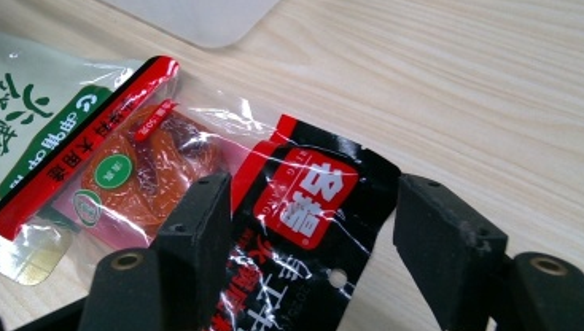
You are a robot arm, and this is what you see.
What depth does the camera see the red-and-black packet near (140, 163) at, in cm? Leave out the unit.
15
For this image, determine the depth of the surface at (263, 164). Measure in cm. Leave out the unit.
15
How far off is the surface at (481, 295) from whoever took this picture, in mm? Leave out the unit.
72
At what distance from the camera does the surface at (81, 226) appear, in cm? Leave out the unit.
15
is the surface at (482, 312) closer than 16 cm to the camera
Yep.
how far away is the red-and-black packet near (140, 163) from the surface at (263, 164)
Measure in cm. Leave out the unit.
5
